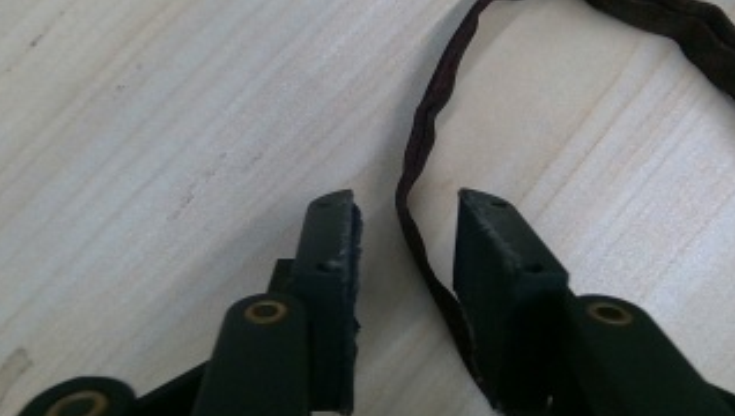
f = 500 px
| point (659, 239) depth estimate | 4.7 in |
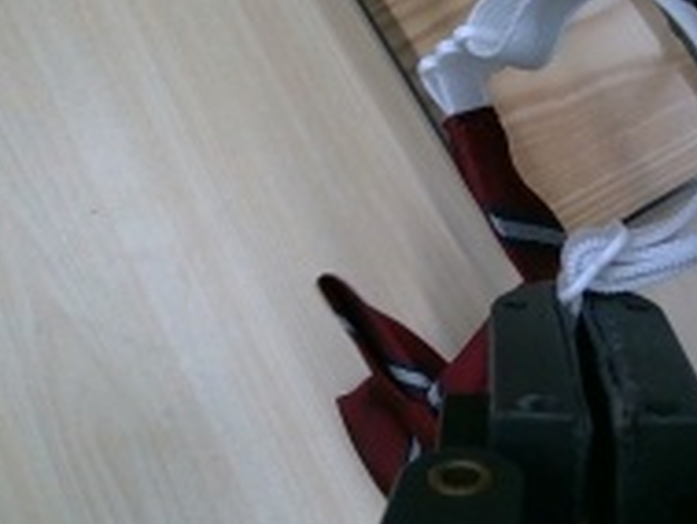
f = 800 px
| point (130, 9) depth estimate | 13.2 in |
